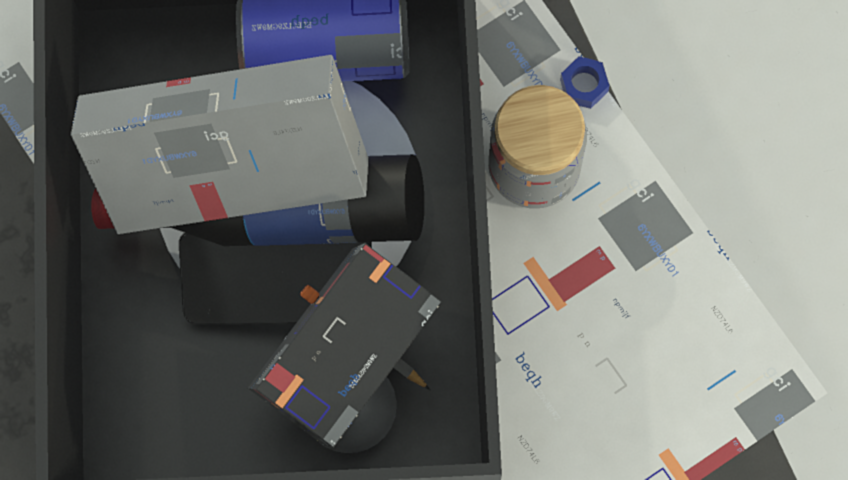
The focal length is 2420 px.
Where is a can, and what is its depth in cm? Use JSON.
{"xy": [325, 30], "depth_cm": 172.6}
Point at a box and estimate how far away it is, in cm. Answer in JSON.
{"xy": [345, 345], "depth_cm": 159.6}
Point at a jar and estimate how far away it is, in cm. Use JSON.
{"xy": [537, 146], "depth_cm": 169.1}
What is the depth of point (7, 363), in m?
1.751
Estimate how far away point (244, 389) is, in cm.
174.3
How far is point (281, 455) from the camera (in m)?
1.730
